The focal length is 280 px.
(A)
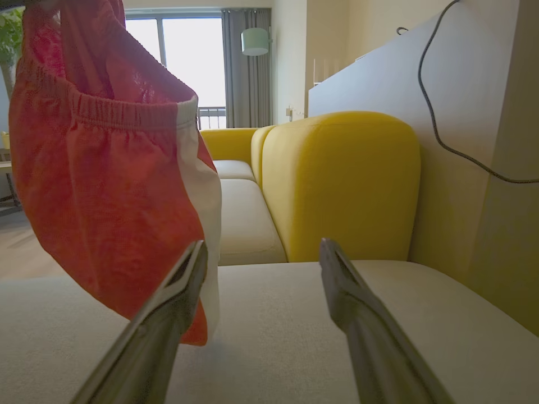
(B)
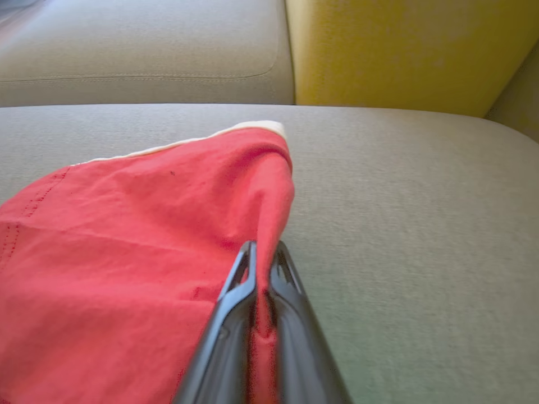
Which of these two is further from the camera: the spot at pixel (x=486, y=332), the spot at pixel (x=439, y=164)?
The spot at pixel (x=439, y=164) is the farther one.
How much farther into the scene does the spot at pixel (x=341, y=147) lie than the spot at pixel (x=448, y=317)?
It's 12.5 cm deeper.
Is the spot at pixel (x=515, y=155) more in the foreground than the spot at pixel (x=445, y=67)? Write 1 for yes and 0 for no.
1
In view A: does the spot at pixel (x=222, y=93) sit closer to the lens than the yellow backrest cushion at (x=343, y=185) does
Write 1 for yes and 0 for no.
0
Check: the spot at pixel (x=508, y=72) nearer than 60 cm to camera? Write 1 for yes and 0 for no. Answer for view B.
1
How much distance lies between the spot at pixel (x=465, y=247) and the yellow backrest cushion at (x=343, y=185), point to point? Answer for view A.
Estimated: 28.6 cm.
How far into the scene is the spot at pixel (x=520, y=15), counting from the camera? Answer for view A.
The spot at pixel (x=520, y=15) sits about 47.0 cm away.
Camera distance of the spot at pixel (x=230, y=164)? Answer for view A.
I'd estimate 245.7 cm.
